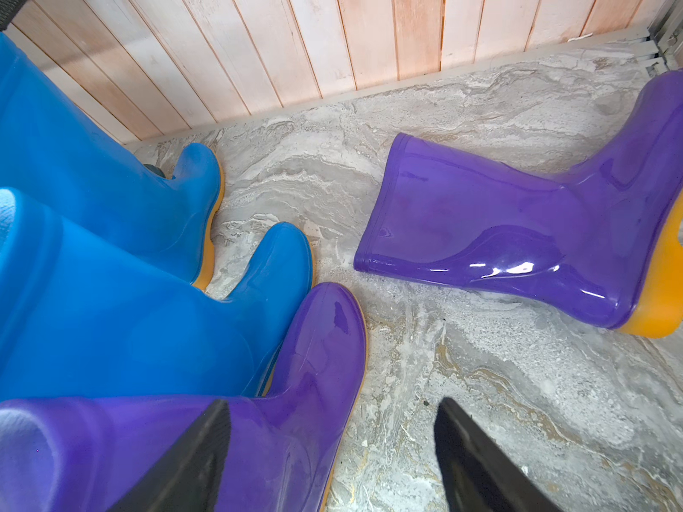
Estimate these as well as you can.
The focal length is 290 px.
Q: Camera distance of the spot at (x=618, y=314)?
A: about 24.3 cm
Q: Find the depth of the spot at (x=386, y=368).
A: about 31.6 cm
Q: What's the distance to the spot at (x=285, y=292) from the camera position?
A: about 32.9 cm
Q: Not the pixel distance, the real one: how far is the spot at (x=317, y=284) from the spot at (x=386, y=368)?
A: about 11.7 cm
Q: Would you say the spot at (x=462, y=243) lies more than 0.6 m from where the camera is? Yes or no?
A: no
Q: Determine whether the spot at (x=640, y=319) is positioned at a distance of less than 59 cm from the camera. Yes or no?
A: yes
